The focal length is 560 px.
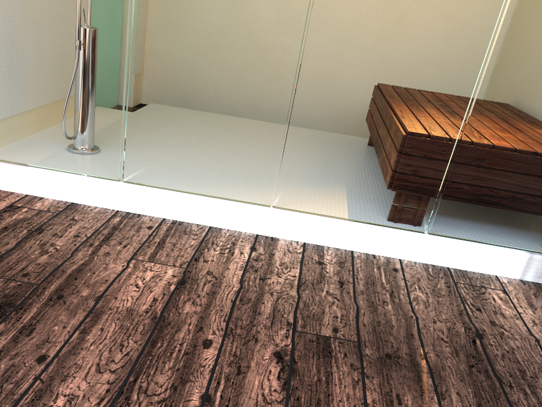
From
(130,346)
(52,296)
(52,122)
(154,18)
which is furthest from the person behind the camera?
(52,122)

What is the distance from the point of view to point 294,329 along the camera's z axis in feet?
5.93

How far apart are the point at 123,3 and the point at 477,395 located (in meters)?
1.89

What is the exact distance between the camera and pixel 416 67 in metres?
2.21

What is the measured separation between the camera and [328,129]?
2.32m

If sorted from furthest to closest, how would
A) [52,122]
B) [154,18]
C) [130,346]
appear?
[52,122]
[154,18]
[130,346]

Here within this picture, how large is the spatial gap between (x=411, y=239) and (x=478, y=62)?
756mm

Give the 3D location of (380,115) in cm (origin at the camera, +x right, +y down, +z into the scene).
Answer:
(44, -35, 228)

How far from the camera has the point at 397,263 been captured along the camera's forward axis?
2.42 metres

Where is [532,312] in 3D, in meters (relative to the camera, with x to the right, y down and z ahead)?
(1.02, 0.42, 2.19)

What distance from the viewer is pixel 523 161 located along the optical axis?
2.29 m

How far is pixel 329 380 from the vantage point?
1.59m

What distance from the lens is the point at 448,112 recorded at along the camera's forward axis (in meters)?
2.25

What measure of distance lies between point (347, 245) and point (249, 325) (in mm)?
829

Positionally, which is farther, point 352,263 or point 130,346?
point 352,263

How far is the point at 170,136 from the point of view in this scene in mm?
2395

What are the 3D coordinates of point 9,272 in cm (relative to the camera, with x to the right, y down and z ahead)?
(-88, 23, 186)

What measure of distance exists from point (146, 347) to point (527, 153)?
1658 mm

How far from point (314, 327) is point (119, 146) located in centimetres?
120

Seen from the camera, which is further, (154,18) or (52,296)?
(154,18)

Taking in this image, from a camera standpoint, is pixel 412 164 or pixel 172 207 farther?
pixel 172 207

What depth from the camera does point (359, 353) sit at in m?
1.73

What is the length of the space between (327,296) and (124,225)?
0.93 m
